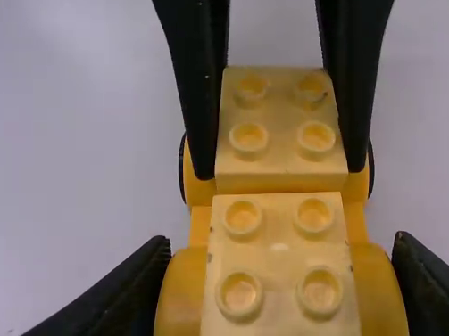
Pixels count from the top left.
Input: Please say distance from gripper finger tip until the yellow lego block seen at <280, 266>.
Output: Looks like 2.2 cm.
